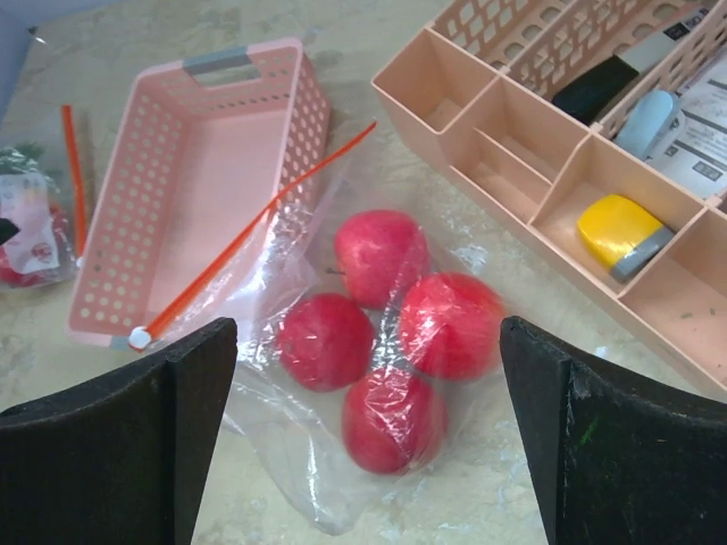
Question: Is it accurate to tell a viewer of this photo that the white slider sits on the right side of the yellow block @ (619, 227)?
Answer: No

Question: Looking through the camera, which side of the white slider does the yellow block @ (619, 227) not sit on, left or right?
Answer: Left

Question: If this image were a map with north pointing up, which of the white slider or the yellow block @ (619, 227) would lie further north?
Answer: The yellow block

